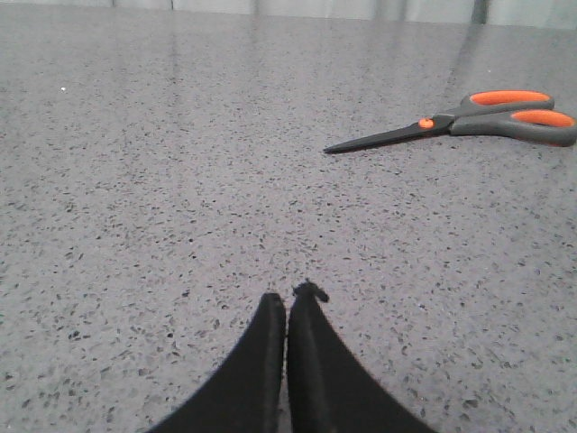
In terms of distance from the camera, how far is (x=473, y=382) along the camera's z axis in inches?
6.05

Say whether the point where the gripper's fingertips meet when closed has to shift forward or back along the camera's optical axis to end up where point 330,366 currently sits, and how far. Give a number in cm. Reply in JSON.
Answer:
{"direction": "back", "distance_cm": 3.7}

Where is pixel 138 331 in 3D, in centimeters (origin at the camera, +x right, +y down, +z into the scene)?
(-5.4, 4.8, 16.2)

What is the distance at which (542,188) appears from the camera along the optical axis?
0.856 feet

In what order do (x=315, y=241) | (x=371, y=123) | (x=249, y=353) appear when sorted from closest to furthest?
1. (x=249, y=353)
2. (x=315, y=241)
3. (x=371, y=123)

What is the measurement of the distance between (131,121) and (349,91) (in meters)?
0.175

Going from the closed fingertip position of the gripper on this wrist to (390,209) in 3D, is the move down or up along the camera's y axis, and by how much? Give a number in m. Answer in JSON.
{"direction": "up", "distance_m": 0.027}

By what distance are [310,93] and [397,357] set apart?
0.819ft

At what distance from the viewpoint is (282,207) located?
0.229m

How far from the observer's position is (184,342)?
0.523ft

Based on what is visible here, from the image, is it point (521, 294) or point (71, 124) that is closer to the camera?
point (521, 294)

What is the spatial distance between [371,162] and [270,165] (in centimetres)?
6.4

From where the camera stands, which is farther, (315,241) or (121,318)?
(315,241)

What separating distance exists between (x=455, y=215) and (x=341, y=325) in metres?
0.100

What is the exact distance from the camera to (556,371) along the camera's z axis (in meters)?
0.159

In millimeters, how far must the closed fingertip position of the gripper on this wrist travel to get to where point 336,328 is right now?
57

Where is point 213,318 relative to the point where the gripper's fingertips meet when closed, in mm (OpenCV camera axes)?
(-28, 12, 52)

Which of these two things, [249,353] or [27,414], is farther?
[27,414]

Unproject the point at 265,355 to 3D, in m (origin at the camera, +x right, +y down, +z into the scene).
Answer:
(-0.004, 0.029, 0.082)

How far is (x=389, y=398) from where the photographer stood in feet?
0.233

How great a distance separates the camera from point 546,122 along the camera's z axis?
312mm

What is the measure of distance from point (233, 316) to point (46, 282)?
0.251 ft

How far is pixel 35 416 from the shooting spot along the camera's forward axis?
5.31 inches

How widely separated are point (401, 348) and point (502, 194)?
134 mm

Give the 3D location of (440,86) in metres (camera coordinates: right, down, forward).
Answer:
(0.133, -0.099, 0.394)

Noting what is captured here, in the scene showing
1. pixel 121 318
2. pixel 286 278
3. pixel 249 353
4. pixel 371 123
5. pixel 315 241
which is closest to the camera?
pixel 249 353

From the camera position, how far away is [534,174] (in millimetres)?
275
